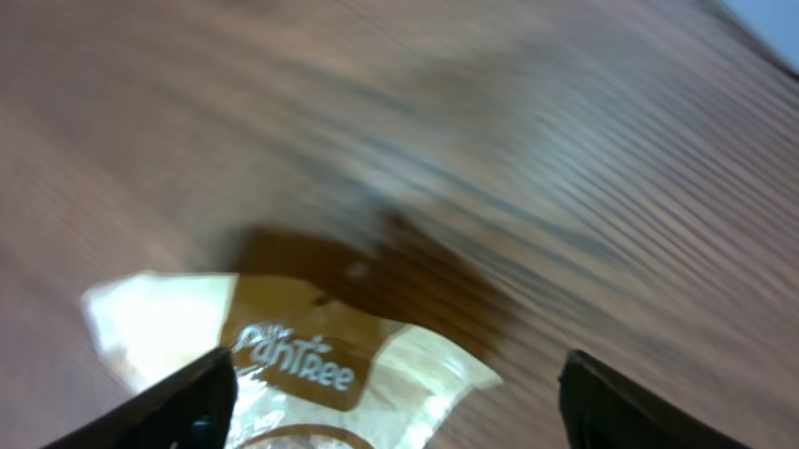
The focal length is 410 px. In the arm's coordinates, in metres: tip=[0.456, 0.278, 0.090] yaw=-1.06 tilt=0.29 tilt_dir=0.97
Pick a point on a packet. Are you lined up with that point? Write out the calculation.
Packet: at (356, 379)
Going straight down, the gripper lands at: (422, 264)
Error right in the image ≈ -0.023 m
Error up in the image ≈ -0.039 m
Image right, in the arm's axes = (cos(yaw), sin(yaw)) = (cos(-1.06), sin(-1.06)) = (0.489, -0.872)
Image up, in the arm's axes = (-sin(yaw), cos(yaw)) = (0.872, 0.489)
Move = error right × image right + error up × image up = -0.023 × (0.489, -0.872) + (-0.039) × (0.872, 0.489) = (-0.045, 0.001) m
Goal = tip + move = (0.456, 0.278) + (-0.045, 0.001) = (0.411, 0.279) m
Length of the move = √((-0.045)² + 0.001²) = 0.045 m
Lined up (within 0.02 m)? 0.045 ≥ 0.02, so no
